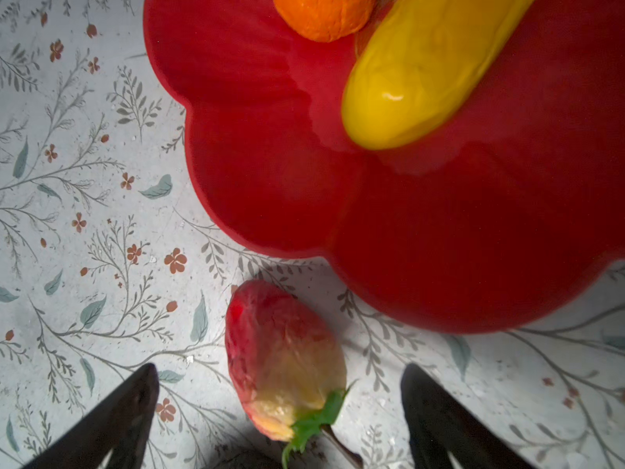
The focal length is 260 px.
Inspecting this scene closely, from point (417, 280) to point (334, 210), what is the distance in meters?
0.045

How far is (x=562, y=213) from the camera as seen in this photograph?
10.6cm

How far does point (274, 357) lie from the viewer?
10.9 cm

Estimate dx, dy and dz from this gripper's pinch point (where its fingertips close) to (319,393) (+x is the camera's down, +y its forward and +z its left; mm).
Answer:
(9, 10, -12)

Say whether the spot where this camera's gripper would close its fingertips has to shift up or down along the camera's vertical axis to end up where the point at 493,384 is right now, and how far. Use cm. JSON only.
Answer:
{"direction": "down", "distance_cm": 1.8}

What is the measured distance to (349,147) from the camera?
146mm

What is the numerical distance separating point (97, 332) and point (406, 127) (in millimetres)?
233

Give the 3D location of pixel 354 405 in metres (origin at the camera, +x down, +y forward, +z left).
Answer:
(0.088, 0.149, -0.022)

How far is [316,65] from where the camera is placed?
0.148m

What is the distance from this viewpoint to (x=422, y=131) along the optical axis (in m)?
0.106

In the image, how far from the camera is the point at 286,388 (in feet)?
0.341

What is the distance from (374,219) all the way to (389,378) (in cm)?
8.2

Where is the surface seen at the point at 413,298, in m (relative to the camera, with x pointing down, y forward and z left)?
(0.021, 0.100, -0.036)

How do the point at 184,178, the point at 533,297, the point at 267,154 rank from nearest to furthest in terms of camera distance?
1. the point at 533,297
2. the point at 267,154
3. the point at 184,178

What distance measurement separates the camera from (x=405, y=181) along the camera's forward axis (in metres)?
0.138

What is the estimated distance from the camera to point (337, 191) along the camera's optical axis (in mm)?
133

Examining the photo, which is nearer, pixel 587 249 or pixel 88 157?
pixel 587 249

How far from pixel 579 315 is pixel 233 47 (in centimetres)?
20.2

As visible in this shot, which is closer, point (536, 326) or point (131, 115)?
point (536, 326)

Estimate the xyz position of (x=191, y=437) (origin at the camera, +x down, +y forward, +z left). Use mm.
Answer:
(123, 165, 79)

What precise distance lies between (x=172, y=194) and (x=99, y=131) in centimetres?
8.0

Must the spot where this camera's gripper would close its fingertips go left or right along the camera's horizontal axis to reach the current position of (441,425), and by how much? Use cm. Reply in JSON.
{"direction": "right", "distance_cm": 4.5}

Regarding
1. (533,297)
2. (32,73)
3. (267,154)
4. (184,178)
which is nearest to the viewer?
(533,297)

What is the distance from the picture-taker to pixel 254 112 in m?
0.130

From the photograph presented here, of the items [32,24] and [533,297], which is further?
[32,24]

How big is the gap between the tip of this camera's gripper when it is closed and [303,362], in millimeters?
13

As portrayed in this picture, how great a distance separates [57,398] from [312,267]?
223 mm
